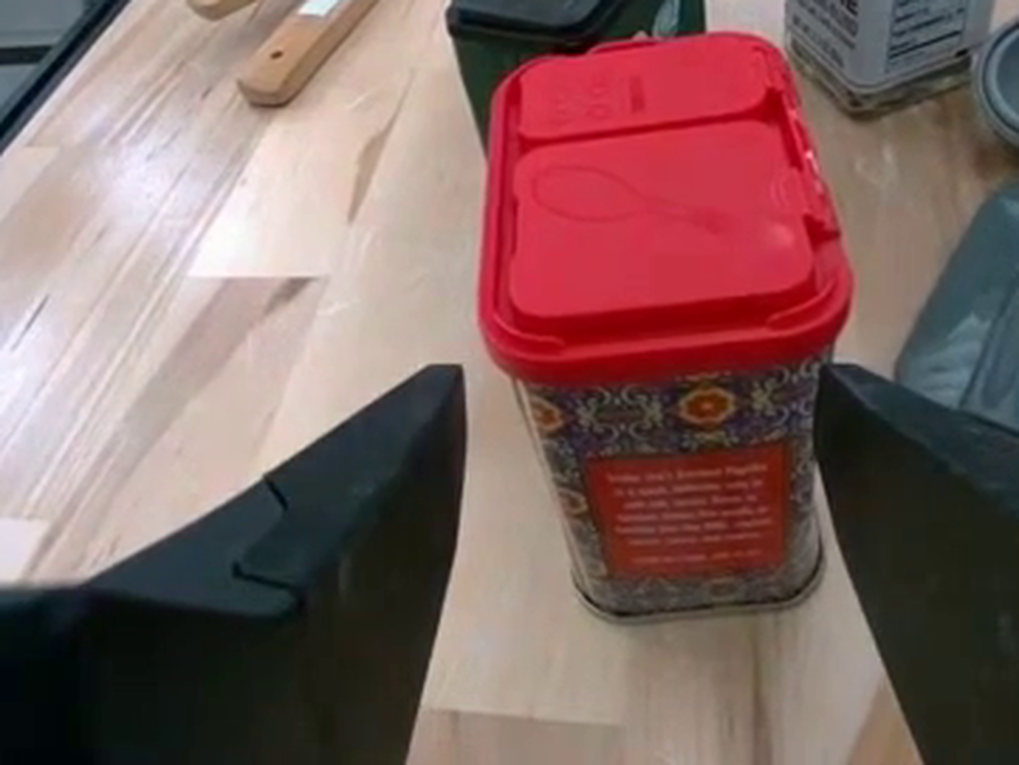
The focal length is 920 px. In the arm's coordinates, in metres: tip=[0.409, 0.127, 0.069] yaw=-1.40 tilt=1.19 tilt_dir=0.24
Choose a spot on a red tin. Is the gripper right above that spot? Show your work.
Red tin: pixel (664, 323)
Where the gripper would land: (653, 421)
Offset right in the picture ≈ 0.003 m
Offset up in the picture ≈ 0.008 m
Picture right, in the arm's axes = (cos(yaw), sin(yaw)) = (cos(-1.40), sin(-1.40)) = (0.170, -0.985)
Picture up, in the arm's axes = (-sin(yaw), cos(yaw)) = (0.985, 0.170)
Move = offset right × picture right + offset up × picture up = 0.003 × (0.170, -0.985) + 0.008 × (0.985, 0.170) = (0.008, -0.002) m
New position = tip + move = (0.409, 0.127) + (0.008, -0.002) = (0.417, 0.125) m
Distance to move = √(0.008² + (-0.002)²) = 0.008 m
Lined up (within 0.02 m)? 0.008 < 0.02, so yes
